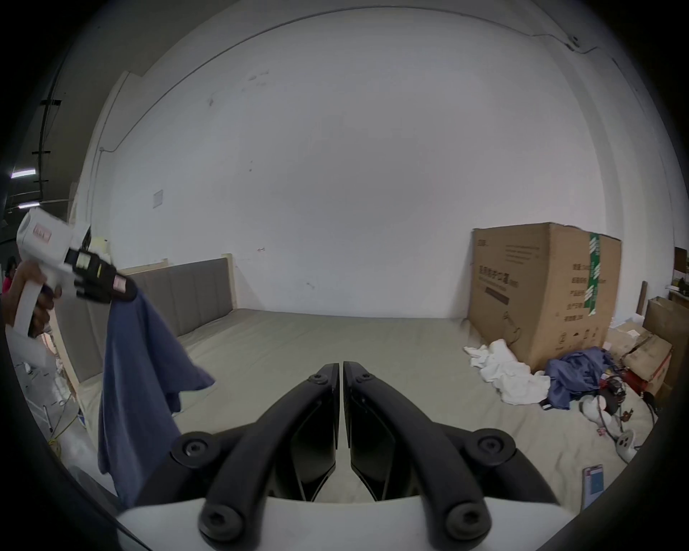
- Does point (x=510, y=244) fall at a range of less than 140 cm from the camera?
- yes
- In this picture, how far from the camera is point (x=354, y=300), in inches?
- 46 in
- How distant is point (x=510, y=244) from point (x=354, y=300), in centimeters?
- 84 cm
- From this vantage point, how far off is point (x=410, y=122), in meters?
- 0.91 m
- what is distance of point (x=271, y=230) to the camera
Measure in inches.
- 47 in
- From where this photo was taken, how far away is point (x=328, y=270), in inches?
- 46 in
